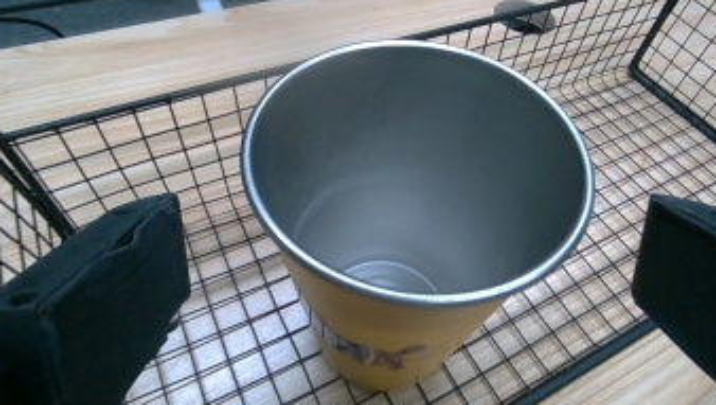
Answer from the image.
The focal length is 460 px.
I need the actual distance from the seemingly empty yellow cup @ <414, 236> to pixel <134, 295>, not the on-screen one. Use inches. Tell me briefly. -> I'd say 5.4 in.
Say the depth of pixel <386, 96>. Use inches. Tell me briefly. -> 5.9 in from the camera.
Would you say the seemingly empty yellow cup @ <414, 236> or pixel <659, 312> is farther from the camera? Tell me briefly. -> The seemingly empty yellow cup @ <414, 236>, I'd say.
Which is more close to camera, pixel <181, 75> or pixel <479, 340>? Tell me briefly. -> Going with pixel <479, 340>.
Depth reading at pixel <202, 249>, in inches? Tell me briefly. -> 8.6 in, roughly.
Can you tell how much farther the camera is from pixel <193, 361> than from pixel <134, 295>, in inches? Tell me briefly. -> Looks like 4.6 in.
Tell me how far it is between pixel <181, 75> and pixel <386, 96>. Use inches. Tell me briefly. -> Approximately 7.6 in.
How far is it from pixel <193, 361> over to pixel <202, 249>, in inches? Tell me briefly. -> I get 2.1 in.
